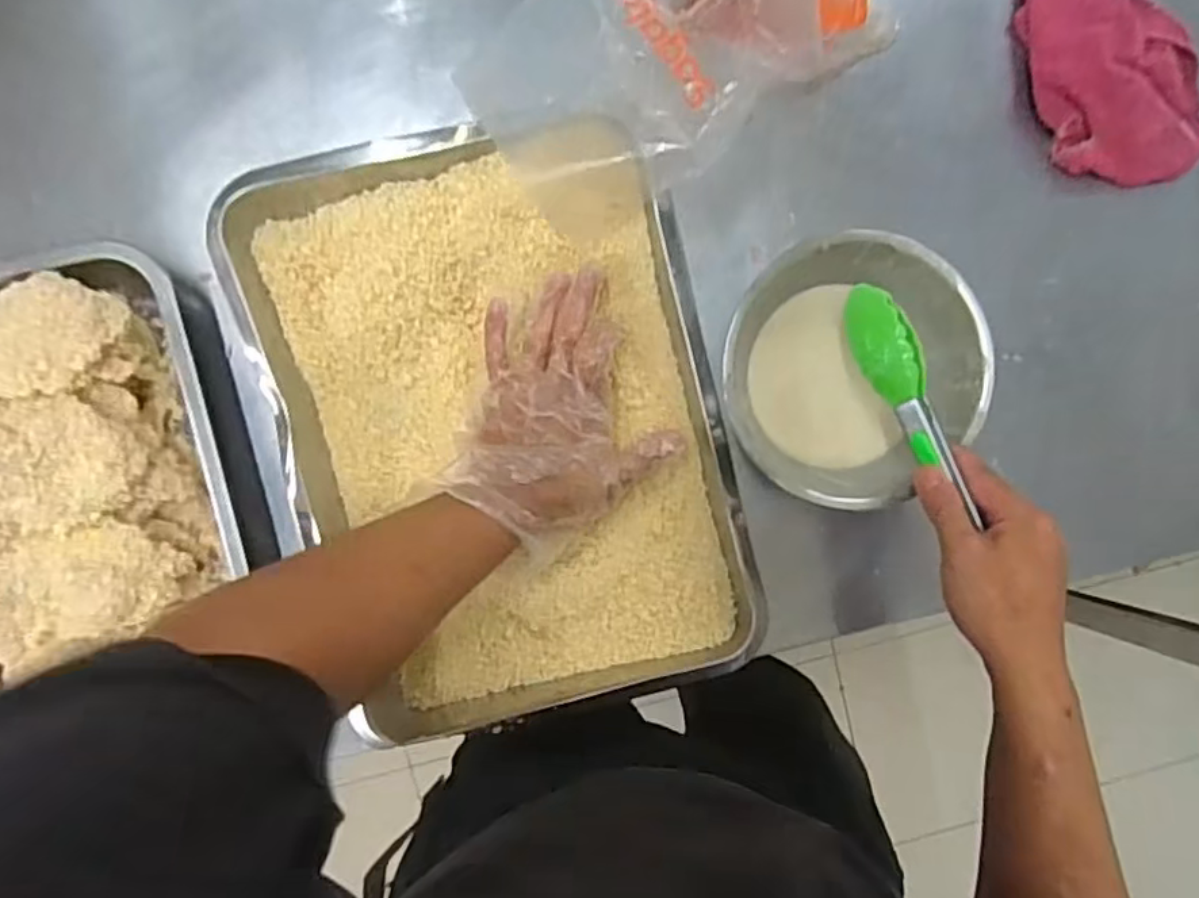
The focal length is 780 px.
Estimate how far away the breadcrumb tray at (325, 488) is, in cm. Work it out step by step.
Edges: (415, 132), (553, 710)
Actual size ≈ 39.9 cm
Size in pixels = √((553 − 415)² + (710 − 132)²) = 594 px
Depth = focal length × actual size ÷ size in pixels = 780 × 39.9 ÷ 594 = 52.4 cm
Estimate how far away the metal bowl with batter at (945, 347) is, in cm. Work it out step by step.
Edges: (857, 230), (857, 511)
Actual size ≈ 19.3 cm
Size in pixels = 511 − 230 = 281 px
Depth = focal length × actual size ÷ size in pixels = 780 × 19.3 ÷ 281 = 53.6 cm
